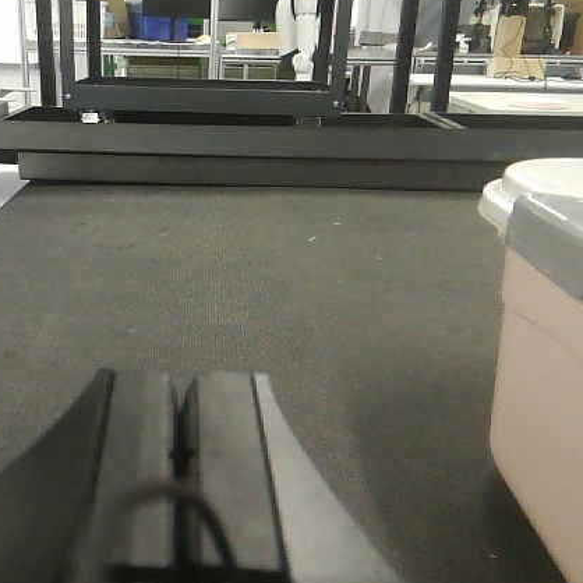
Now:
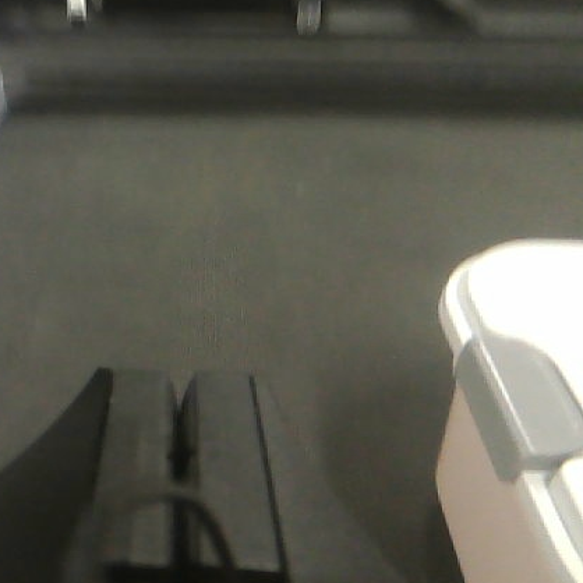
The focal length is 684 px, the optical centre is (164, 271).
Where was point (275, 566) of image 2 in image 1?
on the gripper
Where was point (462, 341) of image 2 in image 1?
[508, 210]
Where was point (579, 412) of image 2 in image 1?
out of view
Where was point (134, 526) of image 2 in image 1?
on the gripper
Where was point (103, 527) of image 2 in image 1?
on the gripper
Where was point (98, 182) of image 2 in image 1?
[107, 235]
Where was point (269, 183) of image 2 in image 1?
[281, 236]
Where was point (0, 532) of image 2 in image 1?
on the gripper
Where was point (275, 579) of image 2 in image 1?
on the gripper
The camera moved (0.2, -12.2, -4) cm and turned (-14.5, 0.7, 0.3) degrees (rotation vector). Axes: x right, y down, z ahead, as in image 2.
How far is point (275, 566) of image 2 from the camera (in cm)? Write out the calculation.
Match in image 1: it moves with the camera, so can't triangulate
Estimated depth: about 6.9 cm
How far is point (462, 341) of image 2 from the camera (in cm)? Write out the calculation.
Match in image 1: (508, 210)
Lens distortion: small
With the camera's turn undone = (508, 210) rotated by (14.5, -0.7, -0.3) degrees = (516, 27)
Parallax in y = 27 - 341 = -314 px
Pixels from centre = 27 - 271 = -244 px
Depth = (focal length * move down - pixels from centre * move ahead) / parallax = (684 * (-12.2) - (-244) * (-4)) / (-314) = (-8344.8 - 976) / (-314) = -9320.8 / (-314) = 29.7 cm
